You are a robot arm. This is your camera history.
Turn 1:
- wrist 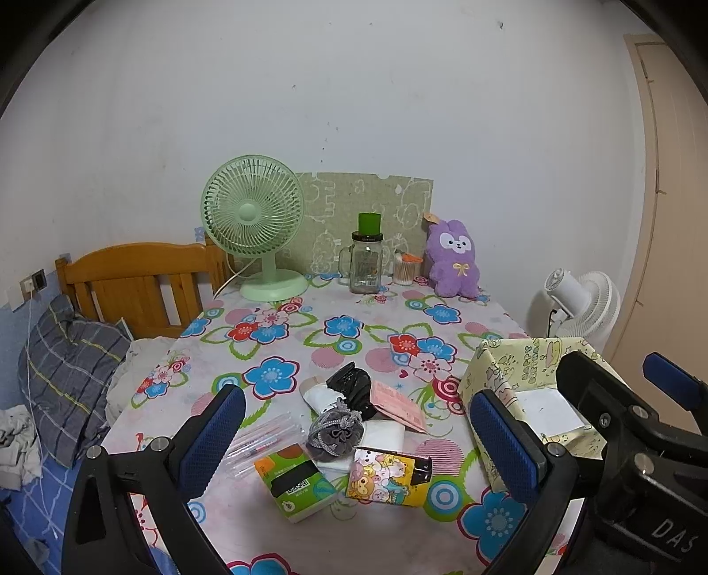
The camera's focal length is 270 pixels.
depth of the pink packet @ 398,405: 29.1 cm.
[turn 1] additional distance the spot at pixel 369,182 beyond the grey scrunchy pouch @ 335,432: 44.9 cm.
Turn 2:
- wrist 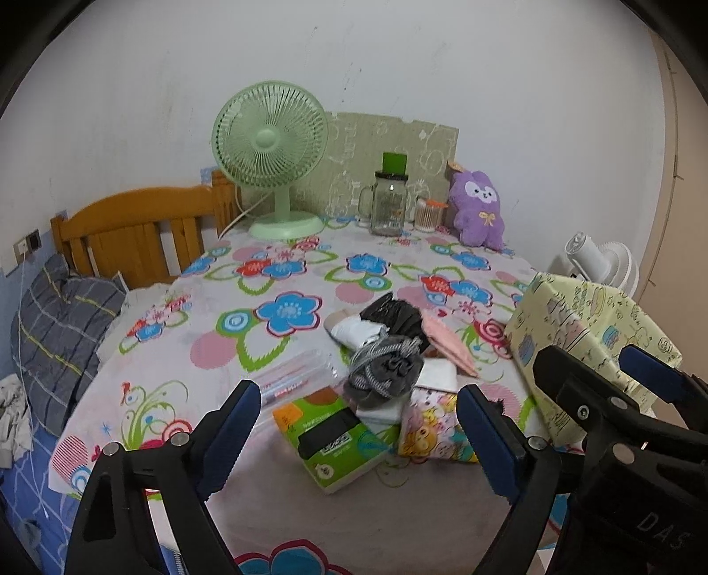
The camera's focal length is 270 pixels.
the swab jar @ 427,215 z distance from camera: 61.9 cm.
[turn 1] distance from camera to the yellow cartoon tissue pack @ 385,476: 21.3 cm.
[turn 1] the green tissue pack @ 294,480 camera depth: 21.1 cm.
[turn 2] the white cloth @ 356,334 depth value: 24.8 cm.
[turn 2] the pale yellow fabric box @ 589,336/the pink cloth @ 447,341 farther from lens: The pink cloth.
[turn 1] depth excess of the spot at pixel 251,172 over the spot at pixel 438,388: 7.2 cm.
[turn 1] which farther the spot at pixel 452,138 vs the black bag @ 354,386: The spot at pixel 452,138.
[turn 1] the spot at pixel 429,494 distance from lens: 22.1 cm.
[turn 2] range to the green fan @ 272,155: 40.3 cm.
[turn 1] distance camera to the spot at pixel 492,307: 61.8 cm.
